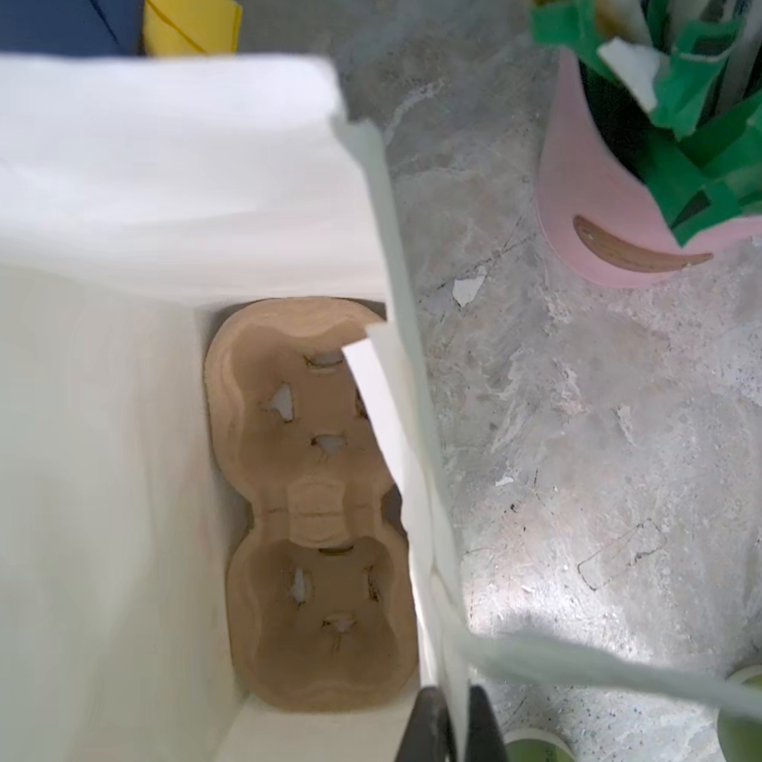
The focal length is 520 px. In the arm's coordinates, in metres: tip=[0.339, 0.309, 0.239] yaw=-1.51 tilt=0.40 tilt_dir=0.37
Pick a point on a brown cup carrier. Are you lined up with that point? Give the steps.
Brown cup carrier: pixel (314, 507)
Where the gripper would land: (491, 471)
Error right in the image ~ -0.094 m
Error up in the image ~ -0.011 m
Image right, in the arm's axes = (cos(yaw), sin(yaw)) = (cos(-1.51), sin(-1.51)) = (0.061, -0.998)
Image up, in the arm's axes = (-sin(yaw), cos(yaw)) = (0.998, 0.061)
Move = error right * image right + error up * image up = -0.094 * (0.061, -0.998) + (-0.011) * (0.998, 0.061) = (-0.017, 0.093) m
New position = tip + move = (0.339, 0.309) + (-0.017, 0.093) = (0.322, 0.402) m
Length of the move = sqrt((-0.017)**2 + 0.093**2) = 0.095 m
Lined up (within 0.02 m)? 0.095 >= 0.02, so no
